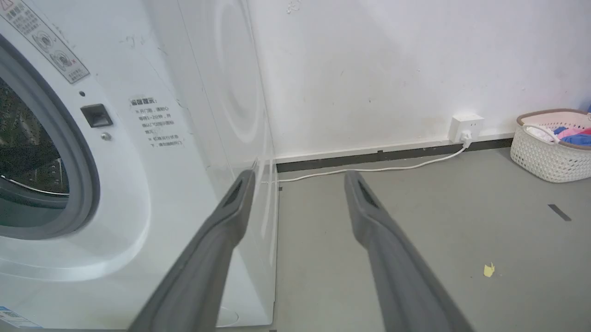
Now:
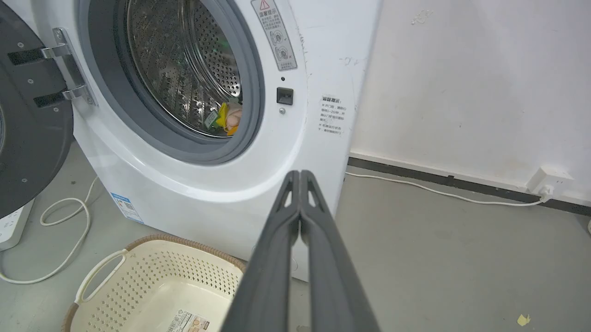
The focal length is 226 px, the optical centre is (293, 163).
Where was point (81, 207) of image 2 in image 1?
out of view
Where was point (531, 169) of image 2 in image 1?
[445, 121]
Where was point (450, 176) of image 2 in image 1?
[380, 151]
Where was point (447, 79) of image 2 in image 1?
[340, 59]
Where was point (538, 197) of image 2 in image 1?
[461, 144]
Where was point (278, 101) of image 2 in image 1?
[93, 125]
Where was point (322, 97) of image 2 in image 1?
[130, 102]
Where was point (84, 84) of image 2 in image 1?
out of view
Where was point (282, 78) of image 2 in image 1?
[81, 93]
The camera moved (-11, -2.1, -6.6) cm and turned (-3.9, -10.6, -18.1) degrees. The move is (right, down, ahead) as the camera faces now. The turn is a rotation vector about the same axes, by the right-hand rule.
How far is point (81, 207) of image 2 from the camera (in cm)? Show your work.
Same point in image 1: out of view, so can't triangulate
Depth ≈ 73.4 cm
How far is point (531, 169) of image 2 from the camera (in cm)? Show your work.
Same point in image 1: (445, 121)
Lens distortion: too large to triangulate
Depth ≈ 72.0 cm
